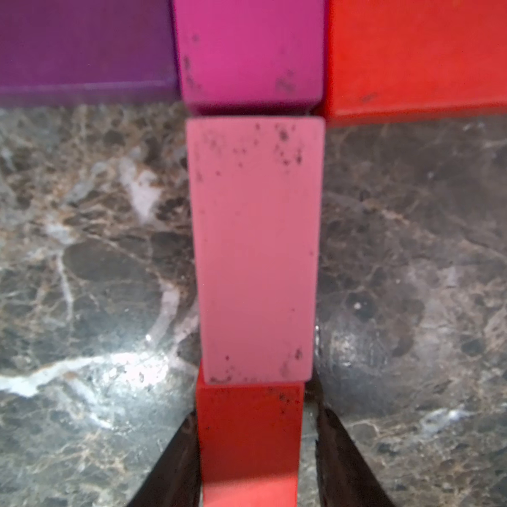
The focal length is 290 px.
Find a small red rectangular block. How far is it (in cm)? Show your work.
Position in the image: (249, 418)
Opposite edges: (199, 438), (299, 445)
Apparent size = sqrt((299 - 199)^2 + (445 - 438)^2) = 100 px
True size ≈ 2.9 cm
Distance = focal length * true size / apparent size = 290 * 2.9 / 100 = 8.4 cm
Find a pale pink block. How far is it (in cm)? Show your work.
Position in the image: (254, 157)
Opposite edges: (255, 117), (255, 382)
Apparent size = 382 - 117 = 265 px
True size ≈ 6.0 cm
Distance = focal length * true size / apparent size = 290 * 6.0 / 265 = 6.6 cm
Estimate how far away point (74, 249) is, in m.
0.079
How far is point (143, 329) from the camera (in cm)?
8.7
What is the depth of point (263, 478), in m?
0.085
